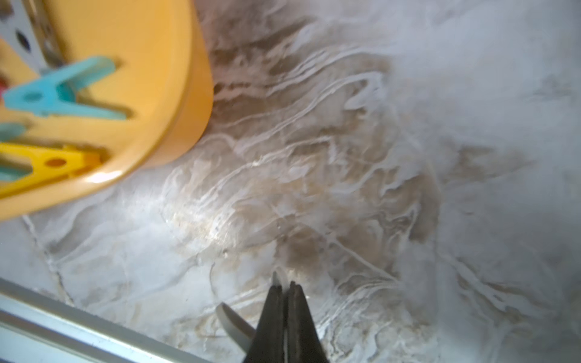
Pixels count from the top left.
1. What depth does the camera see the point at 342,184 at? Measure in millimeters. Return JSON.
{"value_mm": 135}
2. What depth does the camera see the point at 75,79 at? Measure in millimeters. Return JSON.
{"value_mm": 110}
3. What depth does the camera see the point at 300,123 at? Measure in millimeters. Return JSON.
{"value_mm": 130}
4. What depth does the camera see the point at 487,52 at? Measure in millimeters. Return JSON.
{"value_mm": 133}
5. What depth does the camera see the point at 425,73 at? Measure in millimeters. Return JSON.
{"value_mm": 132}
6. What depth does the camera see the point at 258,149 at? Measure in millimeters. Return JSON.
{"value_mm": 130}
